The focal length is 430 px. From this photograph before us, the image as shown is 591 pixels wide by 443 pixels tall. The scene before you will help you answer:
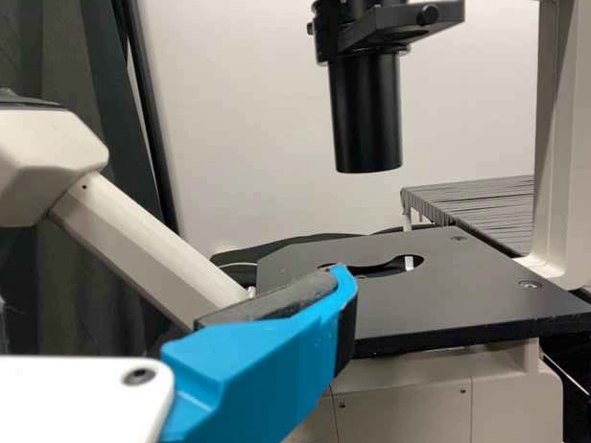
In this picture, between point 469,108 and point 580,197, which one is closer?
point 580,197

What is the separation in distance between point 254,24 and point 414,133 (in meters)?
0.479

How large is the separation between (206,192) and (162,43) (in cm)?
38.6

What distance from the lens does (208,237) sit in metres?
1.186

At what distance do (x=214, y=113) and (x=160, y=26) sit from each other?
0.804 feet

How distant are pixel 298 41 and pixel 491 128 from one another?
0.525m

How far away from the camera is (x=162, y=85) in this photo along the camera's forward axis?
1.099m

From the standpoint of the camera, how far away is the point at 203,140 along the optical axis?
1124 mm

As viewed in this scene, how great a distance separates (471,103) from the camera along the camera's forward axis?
1.076 metres

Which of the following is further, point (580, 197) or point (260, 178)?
point (260, 178)

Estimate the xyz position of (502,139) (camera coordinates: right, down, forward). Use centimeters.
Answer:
(51.7, -20.5, 109.5)

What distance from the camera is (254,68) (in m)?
1.078

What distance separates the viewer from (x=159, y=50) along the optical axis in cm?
108.2

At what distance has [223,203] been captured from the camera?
1161mm

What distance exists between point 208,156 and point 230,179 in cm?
8.3

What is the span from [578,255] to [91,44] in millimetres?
1068

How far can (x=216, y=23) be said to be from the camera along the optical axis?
105.8 cm

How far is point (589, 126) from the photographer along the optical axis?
12.05 inches

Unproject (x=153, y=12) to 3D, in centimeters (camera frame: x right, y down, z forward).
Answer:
(-34.9, -51.4, 106.2)

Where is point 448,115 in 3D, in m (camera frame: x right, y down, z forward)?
(0.381, -0.264, 1.085)
